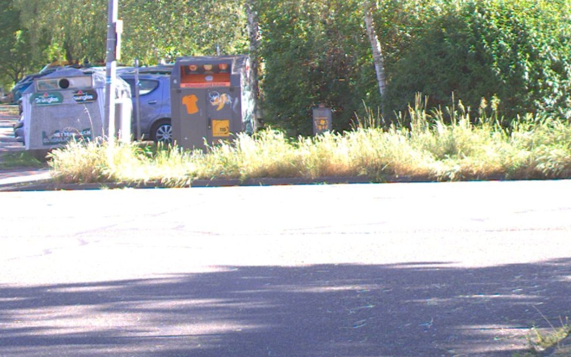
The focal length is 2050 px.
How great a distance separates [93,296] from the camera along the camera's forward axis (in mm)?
14558

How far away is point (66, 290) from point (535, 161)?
15379 millimetres

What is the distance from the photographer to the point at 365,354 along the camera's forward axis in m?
11.4

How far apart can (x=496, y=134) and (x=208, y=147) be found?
5.89 m

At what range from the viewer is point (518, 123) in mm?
35170

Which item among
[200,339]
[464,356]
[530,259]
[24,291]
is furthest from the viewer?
[530,259]

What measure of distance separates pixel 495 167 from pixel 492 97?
190 inches

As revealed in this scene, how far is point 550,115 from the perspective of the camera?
31.0 meters

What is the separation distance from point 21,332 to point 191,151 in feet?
77.8

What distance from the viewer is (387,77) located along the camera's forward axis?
3612 cm

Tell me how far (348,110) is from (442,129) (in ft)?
11.6

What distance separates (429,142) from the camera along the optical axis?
1197 inches

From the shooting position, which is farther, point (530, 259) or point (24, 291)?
point (530, 259)

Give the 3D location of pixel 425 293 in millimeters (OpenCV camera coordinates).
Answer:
(973, 793, 14205)

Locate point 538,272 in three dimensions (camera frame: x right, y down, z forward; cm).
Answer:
(190, 70, 1538)

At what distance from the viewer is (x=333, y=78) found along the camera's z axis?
39.5 metres

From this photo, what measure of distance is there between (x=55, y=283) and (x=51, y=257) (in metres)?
2.24

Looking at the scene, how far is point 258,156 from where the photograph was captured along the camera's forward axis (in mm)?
30945

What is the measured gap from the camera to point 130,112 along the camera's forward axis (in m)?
32.0

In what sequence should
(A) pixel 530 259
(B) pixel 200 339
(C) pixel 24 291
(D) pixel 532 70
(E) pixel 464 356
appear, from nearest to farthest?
(E) pixel 464 356, (B) pixel 200 339, (C) pixel 24 291, (A) pixel 530 259, (D) pixel 532 70

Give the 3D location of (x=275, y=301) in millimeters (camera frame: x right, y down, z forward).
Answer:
(-66, 826, 13914)

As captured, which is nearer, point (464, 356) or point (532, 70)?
point (464, 356)
